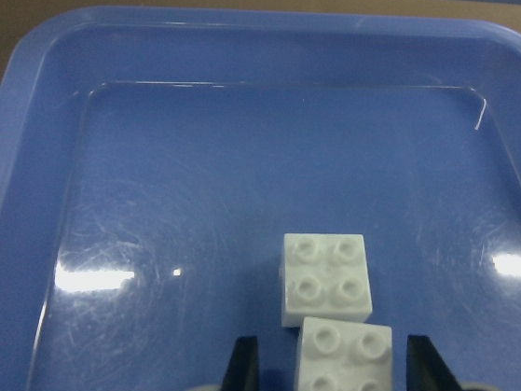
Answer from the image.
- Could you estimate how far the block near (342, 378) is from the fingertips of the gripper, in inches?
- 0.5 inches.
